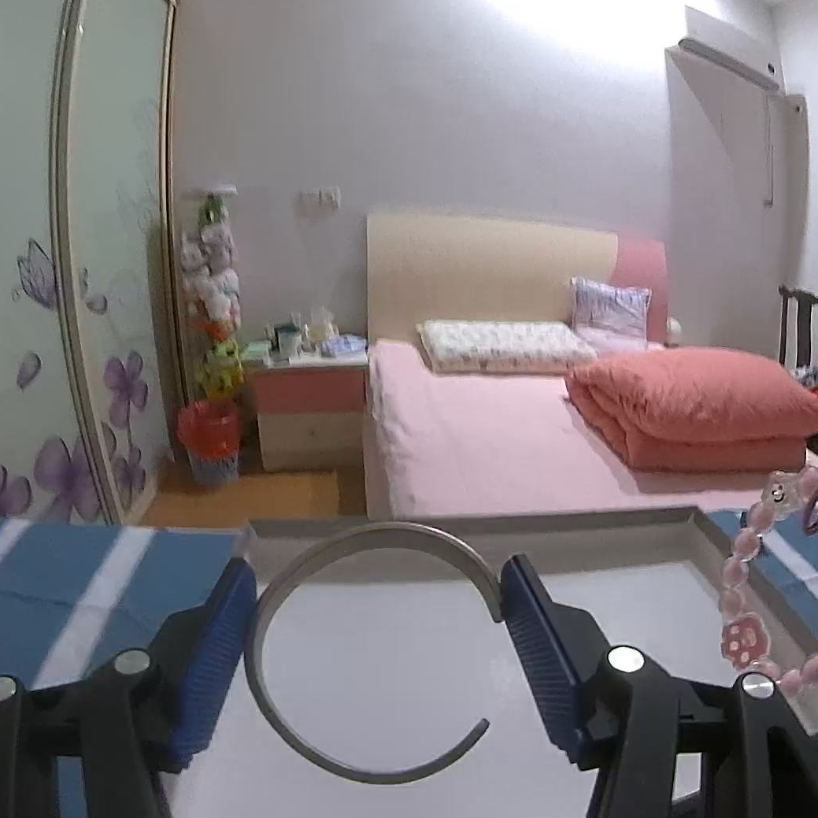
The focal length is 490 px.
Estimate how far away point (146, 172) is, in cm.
156.6
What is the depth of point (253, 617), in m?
0.114
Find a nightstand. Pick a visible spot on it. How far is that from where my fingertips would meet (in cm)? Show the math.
Where the fingertips would meet: at (380, 572), depth: about 13.1 cm
Nightstand: at (309, 401), depth: about 186.4 cm
Ahead = object depth - fingertip depth = 186.4 - 13.1 = 173.3 cm
Right of the fingertips: about -27.7 cm
Down from the fingertips: about -21.1 cm
Distance = sqrt(ahead^2 + right^2 + down^2) = sqrt(173.3^2 + (-27.7)^2 + (-21.1)^2) = 176.8 cm
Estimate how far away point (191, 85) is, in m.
1.594
